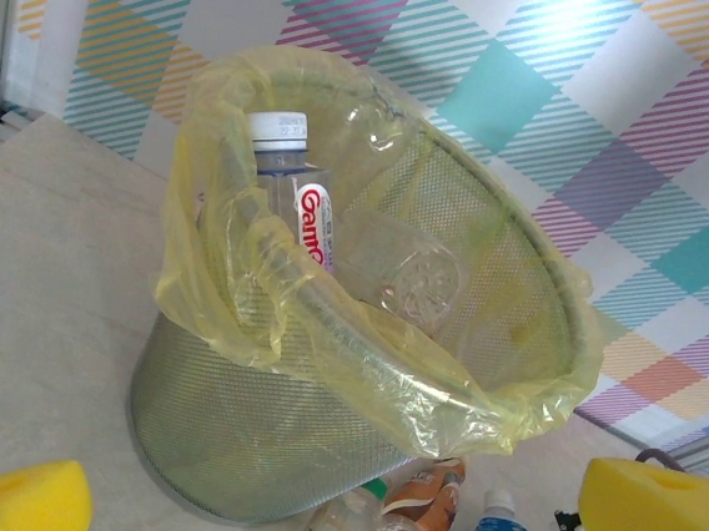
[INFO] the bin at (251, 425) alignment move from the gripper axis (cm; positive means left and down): [+4.6, +12.0]
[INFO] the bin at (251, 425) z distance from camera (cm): 28.7
